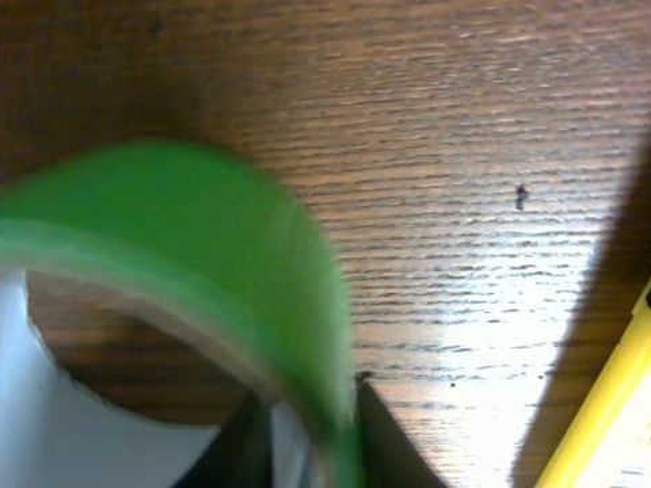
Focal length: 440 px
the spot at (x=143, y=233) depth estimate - 81 millimetres
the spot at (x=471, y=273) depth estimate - 106 millimetres
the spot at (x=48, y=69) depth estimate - 88 millimetres
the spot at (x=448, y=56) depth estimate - 87 millimetres
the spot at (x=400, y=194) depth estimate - 98 millimetres
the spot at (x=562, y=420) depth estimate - 126 millimetres
